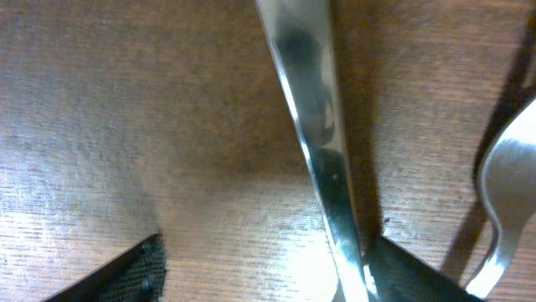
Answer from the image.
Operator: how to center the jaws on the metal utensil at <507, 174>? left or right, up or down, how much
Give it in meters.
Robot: right 0.075 m, up 0.030 m
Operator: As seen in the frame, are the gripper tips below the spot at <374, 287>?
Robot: no
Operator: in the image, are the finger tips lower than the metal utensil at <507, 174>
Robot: yes
